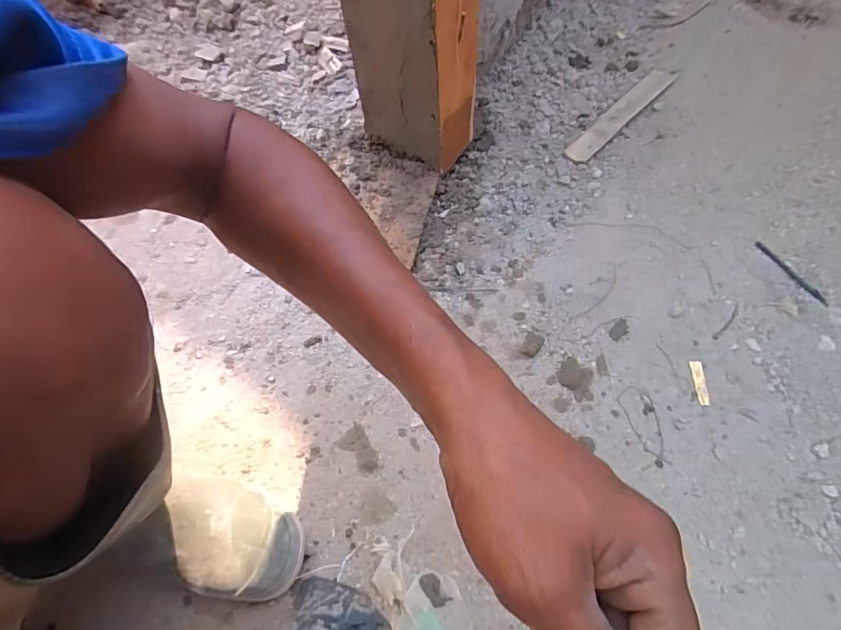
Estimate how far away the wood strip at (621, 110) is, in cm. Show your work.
Edges: (570, 160), (665, 72)
Actual span ≈ 22.7 cm
Apparent span = √((665 - 570)² + (160 - 72)²) = 129 px
Focal length ≈ 460 px
Distance from the camera = focal length × actual span / apparent span = 460 × 22.7 / 129 = 80.9 cm
